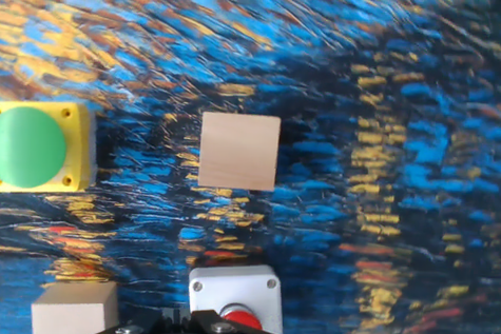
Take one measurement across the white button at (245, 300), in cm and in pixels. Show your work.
Physical size ≈ 7.1 cm
Endpoints: (189, 300), (281, 300)
Size in the image = 281 - 189 = 92 px
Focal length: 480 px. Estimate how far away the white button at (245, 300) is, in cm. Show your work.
Distance from the camera = focal length * physical size / size in the image = 480 * 7.1 / 92 = 37.0 cm
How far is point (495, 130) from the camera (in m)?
0.421
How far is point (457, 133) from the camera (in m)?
0.422
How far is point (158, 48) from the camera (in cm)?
42.4
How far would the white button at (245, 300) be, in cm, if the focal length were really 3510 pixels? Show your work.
Distance from the camera = focal length * physical size / size in the image = 3510 * 7.1 / 92 = 270.9 cm
